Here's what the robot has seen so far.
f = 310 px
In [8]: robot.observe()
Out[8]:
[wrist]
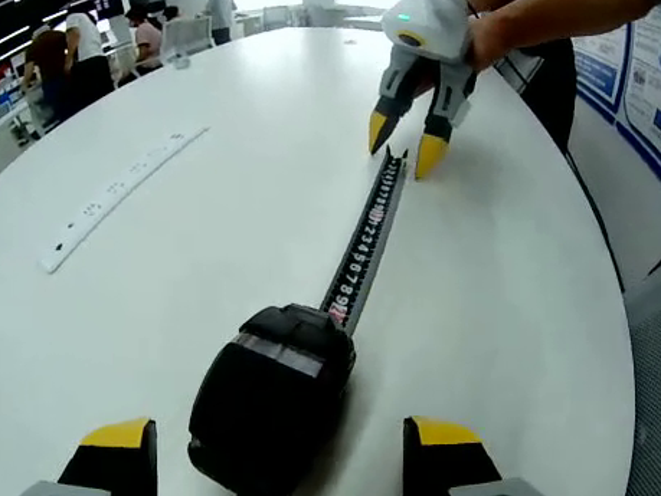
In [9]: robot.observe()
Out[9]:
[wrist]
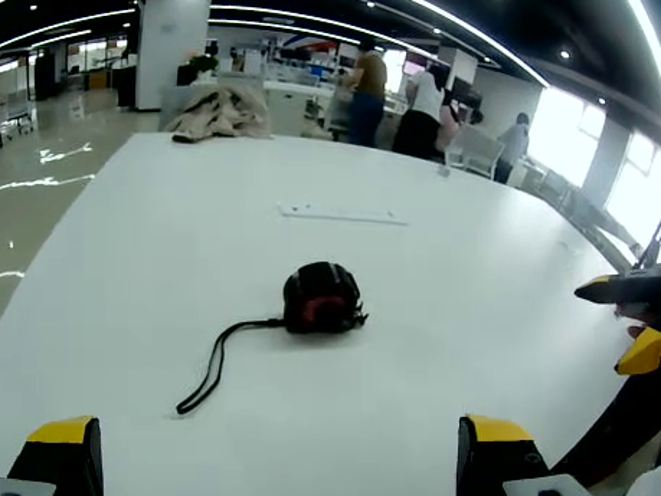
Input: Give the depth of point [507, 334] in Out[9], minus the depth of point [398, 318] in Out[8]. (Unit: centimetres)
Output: 26 centimeters
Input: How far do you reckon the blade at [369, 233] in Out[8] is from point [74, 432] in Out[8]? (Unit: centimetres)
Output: 27 centimeters
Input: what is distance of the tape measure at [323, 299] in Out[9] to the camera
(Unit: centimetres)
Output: 33 centimeters
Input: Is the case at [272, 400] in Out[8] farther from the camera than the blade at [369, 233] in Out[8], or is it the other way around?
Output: the blade
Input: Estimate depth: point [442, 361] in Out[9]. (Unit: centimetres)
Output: 38 centimeters
